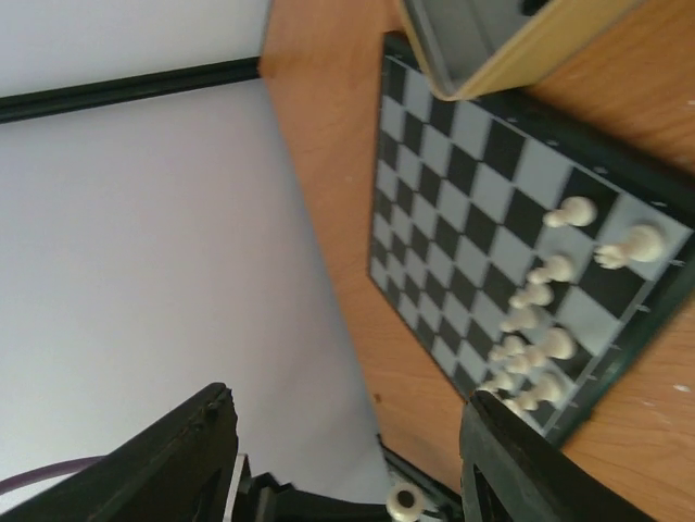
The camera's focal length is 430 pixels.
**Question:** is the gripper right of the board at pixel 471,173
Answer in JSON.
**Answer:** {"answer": false}

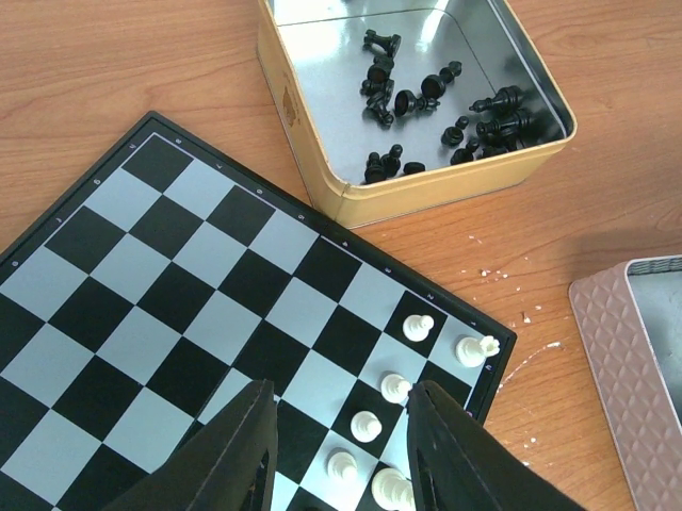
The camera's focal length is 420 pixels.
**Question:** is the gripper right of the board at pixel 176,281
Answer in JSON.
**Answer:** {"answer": true}

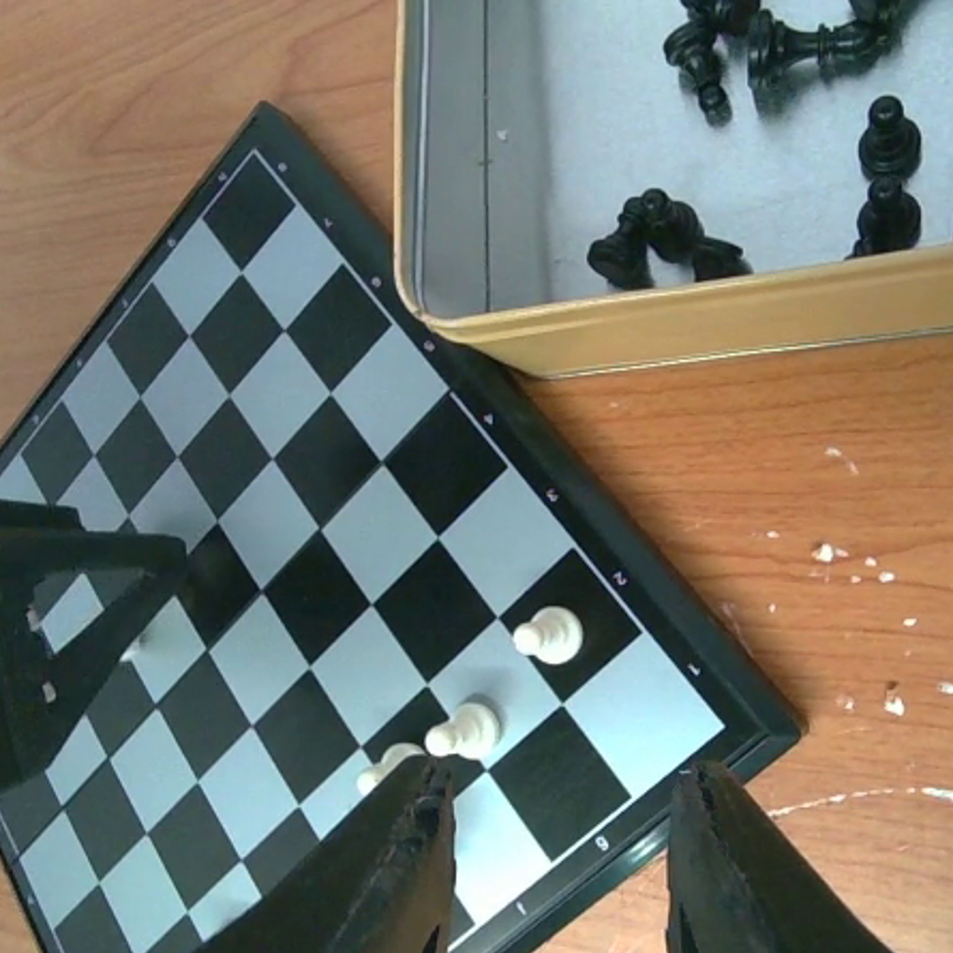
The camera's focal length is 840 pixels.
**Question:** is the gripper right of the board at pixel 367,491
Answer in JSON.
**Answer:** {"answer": true}

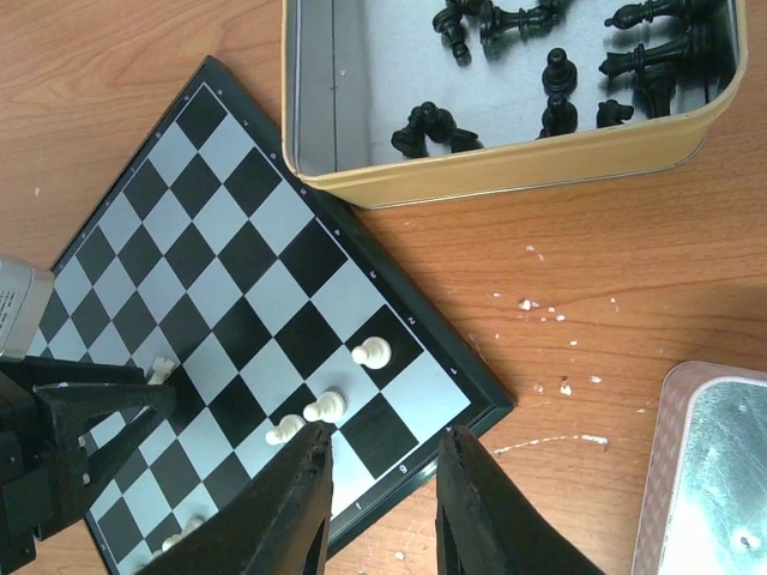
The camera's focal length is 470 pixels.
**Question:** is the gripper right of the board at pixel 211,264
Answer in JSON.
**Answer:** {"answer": true}

